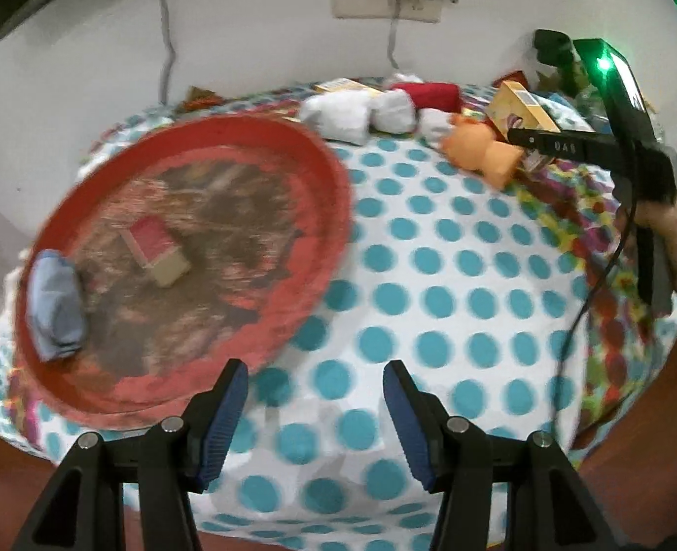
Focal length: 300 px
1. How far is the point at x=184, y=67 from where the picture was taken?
It's 349 millimetres away.
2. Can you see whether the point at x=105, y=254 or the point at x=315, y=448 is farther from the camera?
The point at x=105, y=254 lies farther out.
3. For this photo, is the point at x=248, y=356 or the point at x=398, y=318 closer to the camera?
Should be the point at x=248, y=356.
